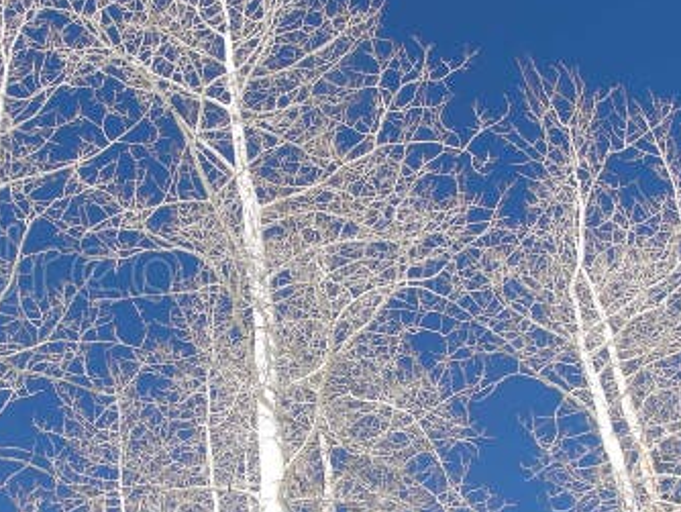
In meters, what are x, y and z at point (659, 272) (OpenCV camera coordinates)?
(3.27, 0.16, 11.39)

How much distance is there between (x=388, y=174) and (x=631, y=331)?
13.8 ft

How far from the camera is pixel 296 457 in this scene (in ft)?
20.1

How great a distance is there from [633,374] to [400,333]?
308cm

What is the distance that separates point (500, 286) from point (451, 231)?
3.22 metres

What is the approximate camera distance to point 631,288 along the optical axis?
11.2 metres

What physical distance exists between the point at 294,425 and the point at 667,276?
508cm

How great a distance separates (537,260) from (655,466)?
2.42m

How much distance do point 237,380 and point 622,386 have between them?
468 centimetres

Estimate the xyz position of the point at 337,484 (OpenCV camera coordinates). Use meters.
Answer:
(-0.03, 1.66, 7.93)

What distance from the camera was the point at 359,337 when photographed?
7556mm

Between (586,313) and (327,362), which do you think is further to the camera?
(586,313)

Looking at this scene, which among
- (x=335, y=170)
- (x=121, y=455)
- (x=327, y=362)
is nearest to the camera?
(x=327, y=362)

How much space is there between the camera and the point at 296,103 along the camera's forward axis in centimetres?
853

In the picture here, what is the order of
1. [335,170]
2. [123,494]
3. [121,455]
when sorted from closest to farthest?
[335,170] → [123,494] → [121,455]

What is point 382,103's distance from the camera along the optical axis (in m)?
8.45

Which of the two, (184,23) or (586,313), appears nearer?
(184,23)

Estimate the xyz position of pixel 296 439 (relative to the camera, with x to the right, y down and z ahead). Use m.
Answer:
(-0.30, 1.24, 7.34)

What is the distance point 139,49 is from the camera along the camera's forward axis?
8558 mm

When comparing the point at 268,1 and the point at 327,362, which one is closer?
the point at 327,362

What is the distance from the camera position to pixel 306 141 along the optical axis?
328 inches

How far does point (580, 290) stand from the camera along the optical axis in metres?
11.5

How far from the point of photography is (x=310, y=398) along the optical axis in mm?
7222
